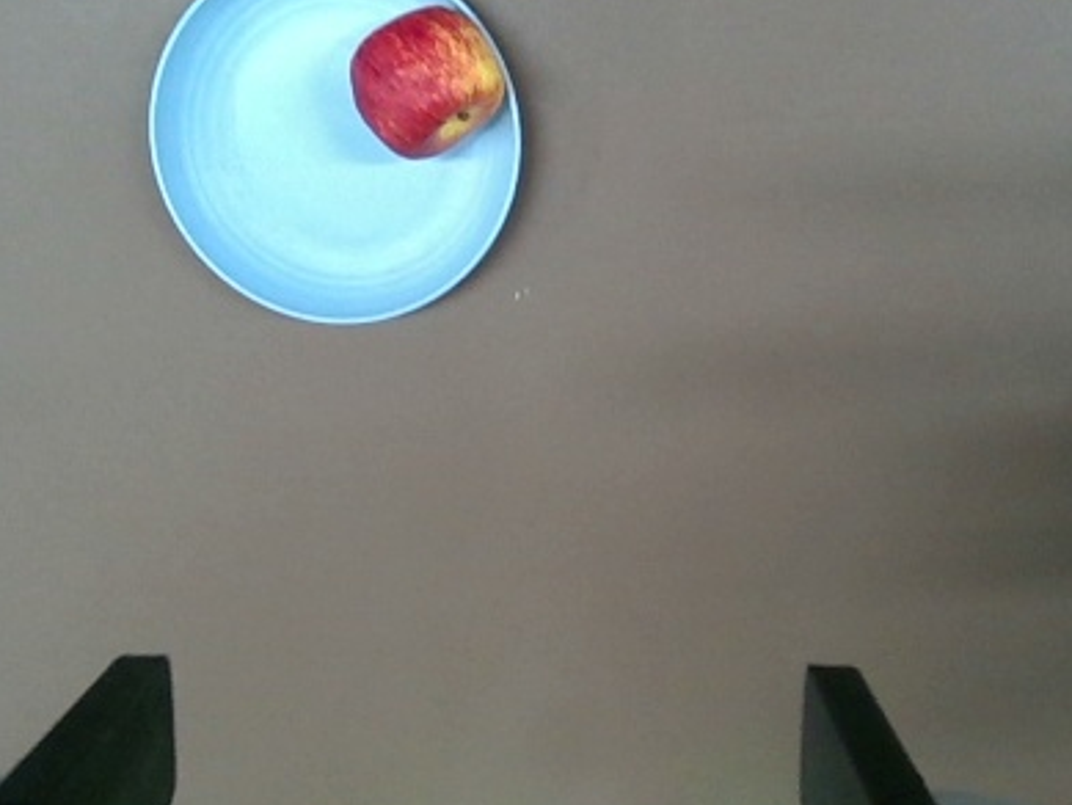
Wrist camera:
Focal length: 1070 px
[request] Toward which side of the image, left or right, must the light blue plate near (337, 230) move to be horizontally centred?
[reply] Right.
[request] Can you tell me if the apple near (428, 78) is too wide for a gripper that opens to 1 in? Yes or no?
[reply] Yes.
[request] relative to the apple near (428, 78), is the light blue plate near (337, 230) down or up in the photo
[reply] Down.
